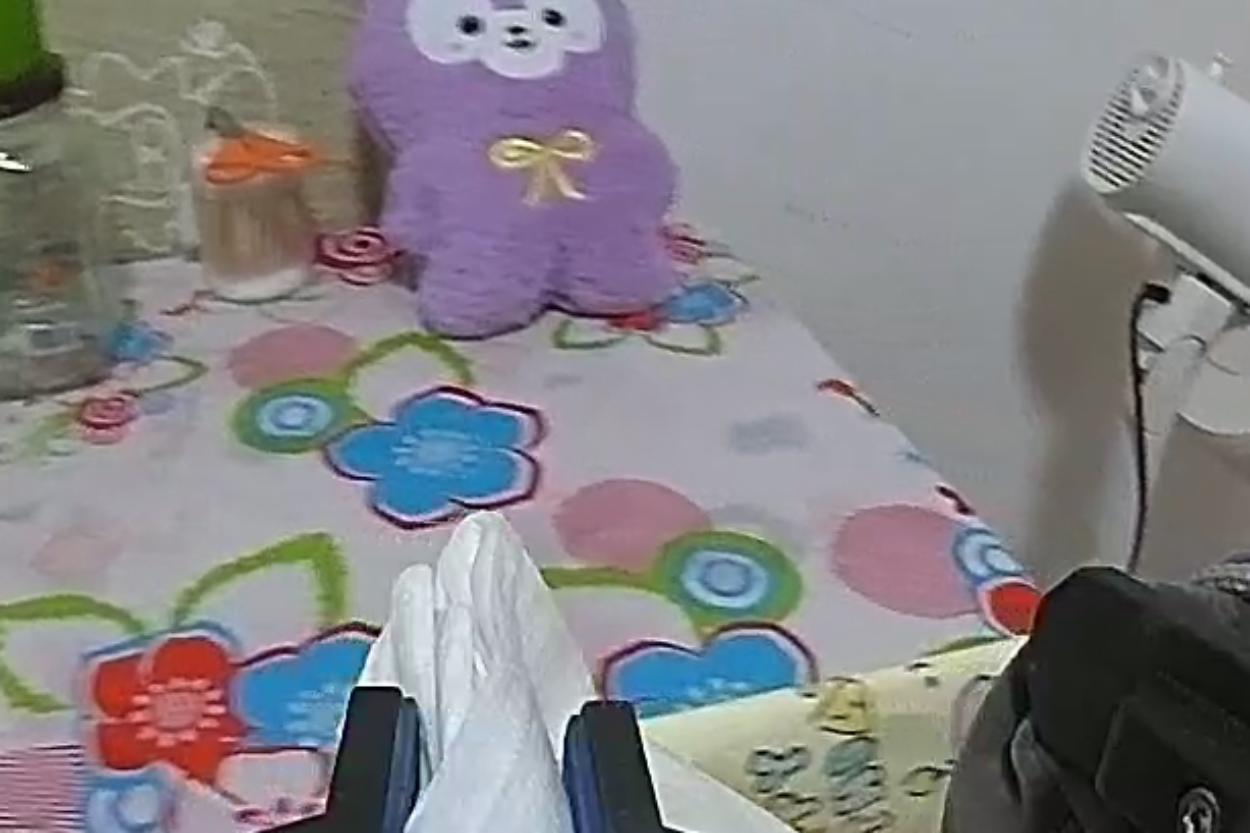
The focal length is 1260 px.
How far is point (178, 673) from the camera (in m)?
0.38
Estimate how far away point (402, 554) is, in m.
0.42
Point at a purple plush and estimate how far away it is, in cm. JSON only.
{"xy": [491, 62], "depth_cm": 54.7}
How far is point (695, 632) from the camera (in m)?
0.38
